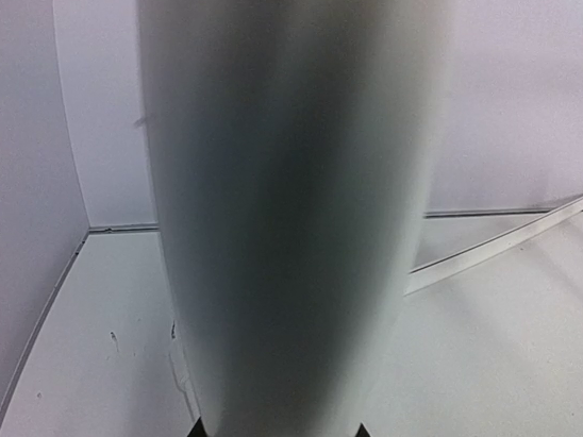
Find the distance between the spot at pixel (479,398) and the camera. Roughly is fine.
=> Its depth is about 0.27 m.
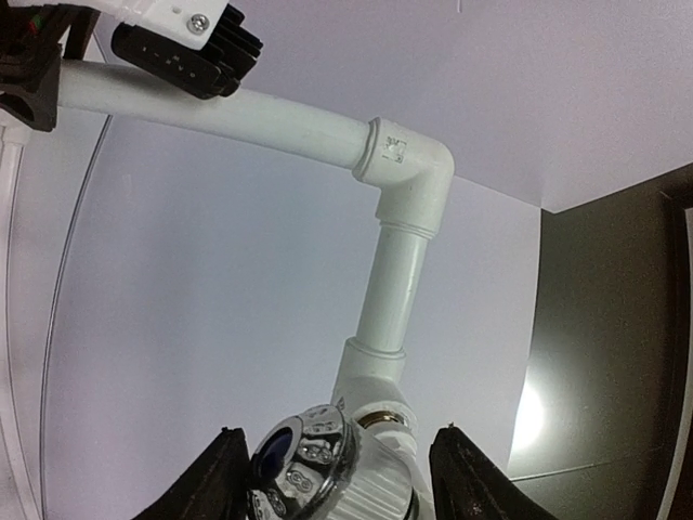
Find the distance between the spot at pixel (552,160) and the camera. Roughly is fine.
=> Its depth is about 0.58 m.
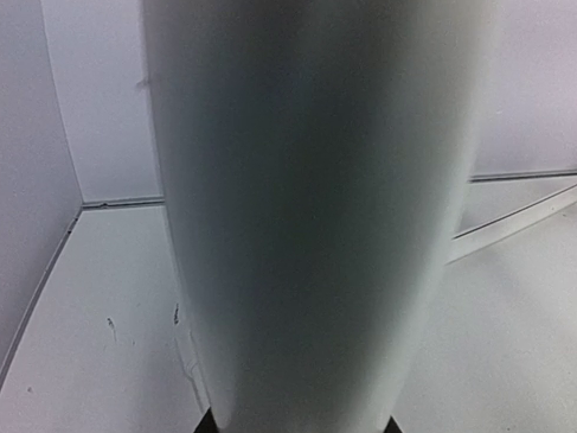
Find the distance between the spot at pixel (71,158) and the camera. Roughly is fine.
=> Its depth is about 0.50 m.
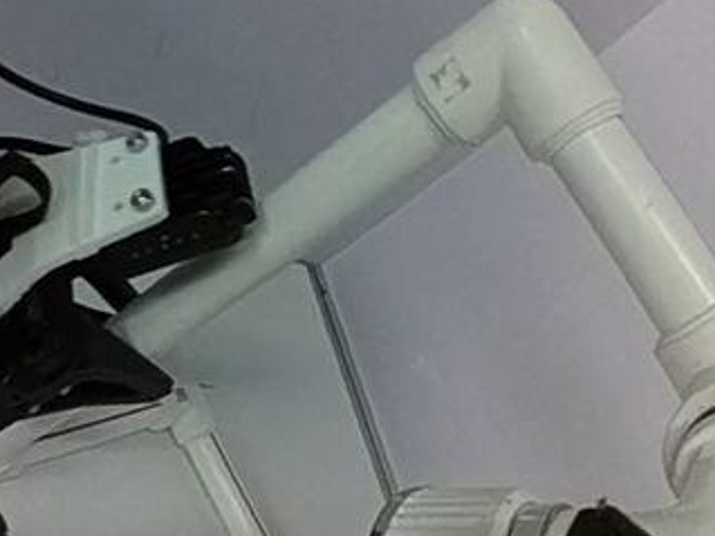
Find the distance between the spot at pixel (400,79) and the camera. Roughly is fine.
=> Its depth is about 0.63 m.
